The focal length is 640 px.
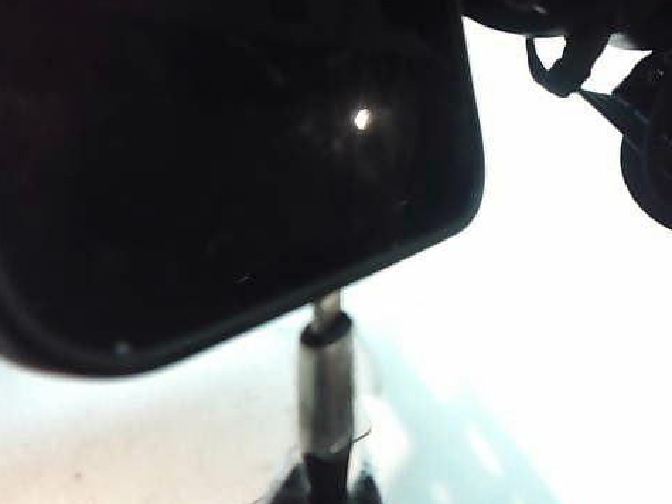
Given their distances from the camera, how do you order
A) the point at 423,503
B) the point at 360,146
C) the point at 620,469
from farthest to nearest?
1. the point at 620,469
2. the point at 423,503
3. the point at 360,146

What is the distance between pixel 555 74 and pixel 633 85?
34mm

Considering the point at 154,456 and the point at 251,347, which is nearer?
the point at 154,456

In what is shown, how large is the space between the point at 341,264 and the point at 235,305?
0.02m

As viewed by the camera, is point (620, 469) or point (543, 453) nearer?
point (543, 453)

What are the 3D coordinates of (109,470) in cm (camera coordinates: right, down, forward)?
(-7.1, 6.9, 21.4)

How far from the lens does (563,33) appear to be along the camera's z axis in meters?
0.15

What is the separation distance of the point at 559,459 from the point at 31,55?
39.8 cm

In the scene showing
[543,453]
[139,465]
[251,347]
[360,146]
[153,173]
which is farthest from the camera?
[543,453]

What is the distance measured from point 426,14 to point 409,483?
261mm

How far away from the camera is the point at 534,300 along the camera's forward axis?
45.6 cm

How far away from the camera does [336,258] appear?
3.07 inches

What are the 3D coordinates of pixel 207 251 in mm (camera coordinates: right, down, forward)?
(-13, 0, 65)

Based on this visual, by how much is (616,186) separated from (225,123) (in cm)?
68.2

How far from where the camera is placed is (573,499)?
0.38 metres

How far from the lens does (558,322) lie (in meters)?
0.47

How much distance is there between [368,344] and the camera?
33.5cm

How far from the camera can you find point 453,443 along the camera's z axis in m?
0.34

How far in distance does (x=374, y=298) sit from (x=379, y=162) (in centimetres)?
27.1

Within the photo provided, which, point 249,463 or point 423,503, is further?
point 423,503

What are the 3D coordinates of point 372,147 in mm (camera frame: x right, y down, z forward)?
(5, -14, 85)

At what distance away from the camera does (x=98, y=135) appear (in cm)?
5.9

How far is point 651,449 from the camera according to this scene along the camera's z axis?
0.46 m
